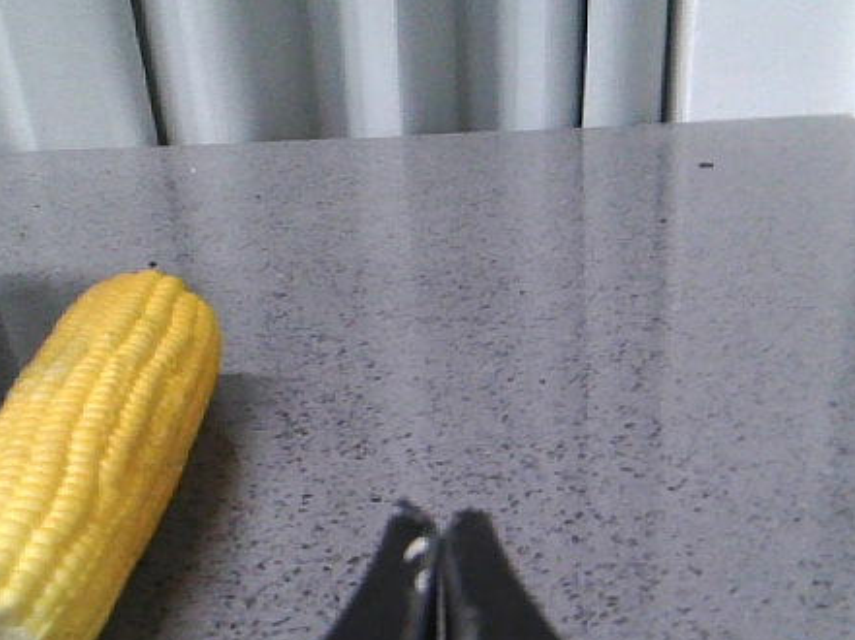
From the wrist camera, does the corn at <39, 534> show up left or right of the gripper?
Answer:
Left.
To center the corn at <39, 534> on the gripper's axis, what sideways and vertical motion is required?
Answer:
Left by 8.4 cm and down by 4.3 cm.
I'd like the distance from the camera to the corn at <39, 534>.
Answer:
~20.4 cm.
